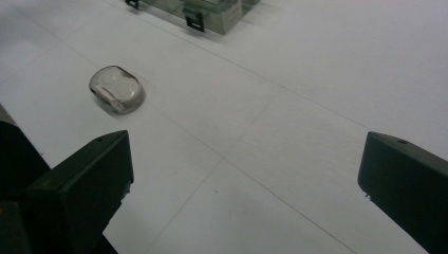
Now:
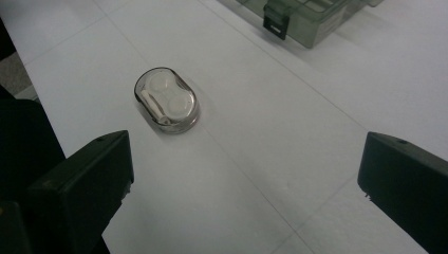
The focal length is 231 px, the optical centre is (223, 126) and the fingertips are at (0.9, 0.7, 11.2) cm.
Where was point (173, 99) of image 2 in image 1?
[120, 86]
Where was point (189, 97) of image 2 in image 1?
[133, 82]
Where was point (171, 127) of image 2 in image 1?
[122, 108]
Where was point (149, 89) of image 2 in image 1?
[101, 83]
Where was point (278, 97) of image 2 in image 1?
[204, 72]
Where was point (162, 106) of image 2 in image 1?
[112, 93]
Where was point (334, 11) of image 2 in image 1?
[230, 2]
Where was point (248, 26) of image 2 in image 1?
[176, 28]
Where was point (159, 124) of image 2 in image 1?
[112, 107]
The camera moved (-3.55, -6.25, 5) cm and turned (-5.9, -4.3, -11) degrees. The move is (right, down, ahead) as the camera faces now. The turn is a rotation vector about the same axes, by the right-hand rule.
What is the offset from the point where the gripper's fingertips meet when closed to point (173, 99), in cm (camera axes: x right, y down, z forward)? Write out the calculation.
Match in image 1: (120, 86)
Lens distortion: small
With the camera's turn undone = (120, 86) rotated by (5.9, 4.3, 11) degrees = (149, 45)
Parallax in y = 45 - 99 = -54 px
Pixels from centre = 45 - 126 = -81 px
Depth = (focal length · move down - pixels from centre · move ahead) / parallax = (231 · (-6.25) - (-81) · 5) / (-54) = (-1443.75 - (-405)) / (-54) = -1038.75 / (-54) = 19.2 cm
Right of the camera = (x - centre x) · depth / focal length = (173 - 223) · 19.2 / 231 = -4.2 cm
Down from the camera = (y - centre y) · depth / focal length = (99 - 126) · 19.2 / 231 = -2.2 cm
From the fingertips = (right, down, depth) - fingertips = (-4.2, -2.2, 19.2) - (0.9, 0.7, 11.2) = (-5.1, -2.9, 8.0) cm
If I closed now, would that point be between the fingertips? no
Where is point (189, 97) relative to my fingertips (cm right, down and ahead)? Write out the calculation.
Match in image 1: (133, 82)
Lens distortion: small
With the camera's turn undone = (133, 82) rotated by (5.9, 4.3, 11) degrees = (162, 43)
Parallax in y = 43 - 97 = -54 px
Pixels from centre = 43 - 126 = -83 px
Depth = (focal length · move down - pixels from centre · move ahead) / parallax = (231 · (-6.25) - (-83) · 5) / (-54) = (-1443.75 - (-415)) / (-54) = -1028.75 / (-54) = 19.1 cm
Right of the camera = (x - centre x) · depth / focal length = (189 - 223) · 19.1 / 231 = -2.8 cm
Down from the camera = (y - centre y) · depth / focal length = (97 - 126) · 19.1 / 231 = -2.4 cm
From the fingertips = (right, down, depth) - fingertips = (-2.8, -2.4, 19.1) - (0.9, 0.7, 11.2) = (-3.7, -3.1, 7.9) cm
If I closed now, would that point be between the fingertips? no
